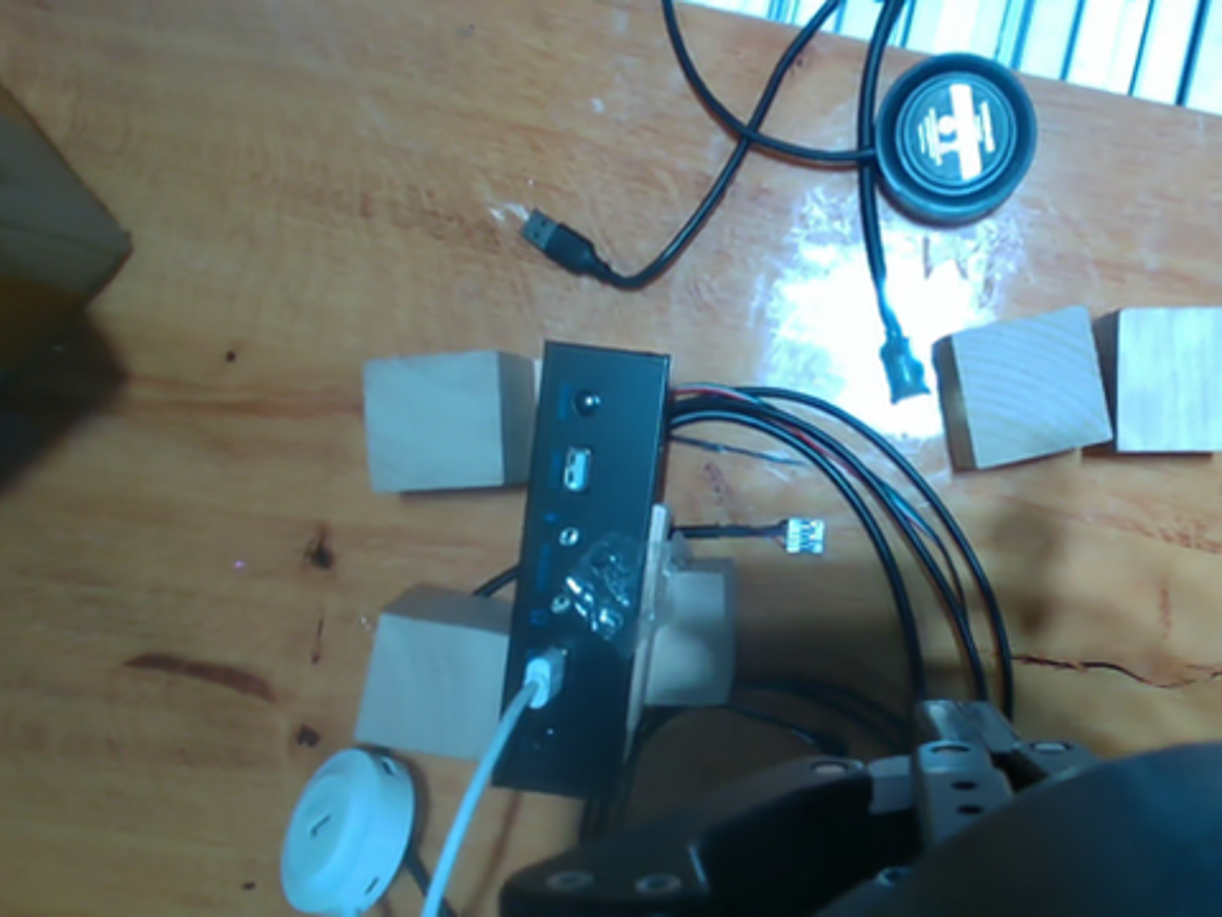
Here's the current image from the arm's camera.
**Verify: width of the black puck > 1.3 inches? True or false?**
True.

